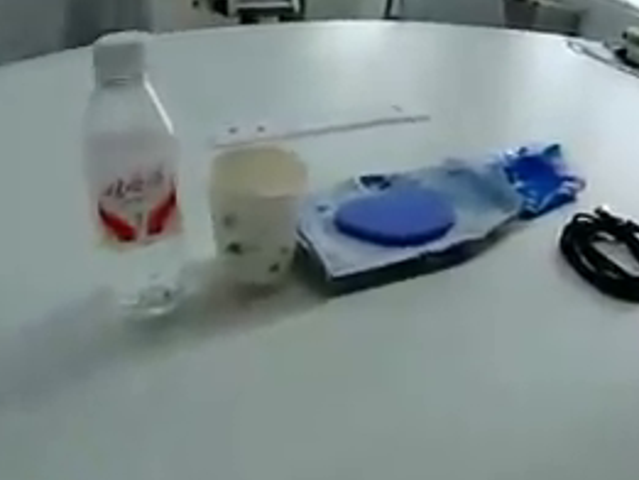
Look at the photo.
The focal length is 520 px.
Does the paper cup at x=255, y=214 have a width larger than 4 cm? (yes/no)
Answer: Yes
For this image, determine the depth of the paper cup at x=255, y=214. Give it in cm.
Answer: 31.0 cm
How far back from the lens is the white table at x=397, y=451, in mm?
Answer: 271 mm
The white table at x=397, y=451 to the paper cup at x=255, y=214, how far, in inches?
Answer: 6.5 in
